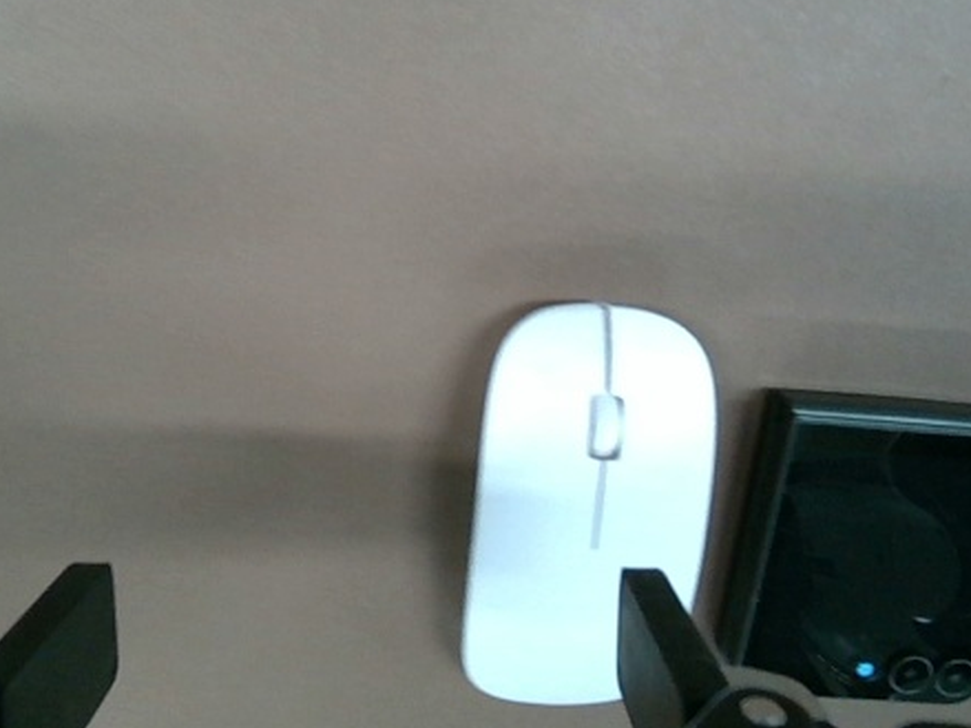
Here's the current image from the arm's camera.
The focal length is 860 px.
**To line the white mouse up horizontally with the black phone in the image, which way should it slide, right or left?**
right

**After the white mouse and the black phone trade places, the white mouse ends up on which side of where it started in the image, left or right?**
right

